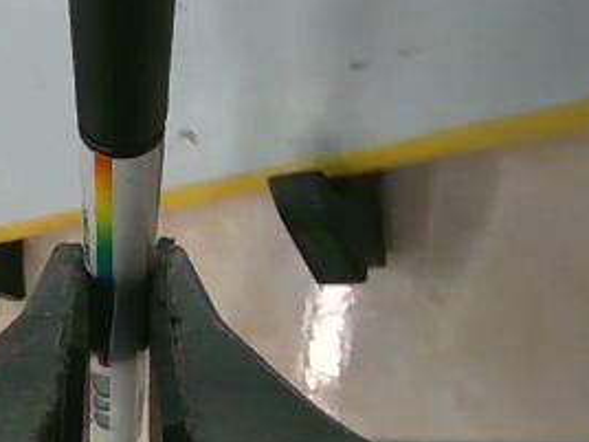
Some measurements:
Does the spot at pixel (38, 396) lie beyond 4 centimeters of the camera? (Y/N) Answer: Y
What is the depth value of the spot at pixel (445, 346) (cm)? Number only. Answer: 21.6
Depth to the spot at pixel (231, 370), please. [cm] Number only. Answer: 9.6
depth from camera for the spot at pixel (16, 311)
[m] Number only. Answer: 0.313
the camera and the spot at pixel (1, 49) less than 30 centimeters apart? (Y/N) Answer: Y
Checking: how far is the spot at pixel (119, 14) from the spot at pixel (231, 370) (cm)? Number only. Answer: 4.0
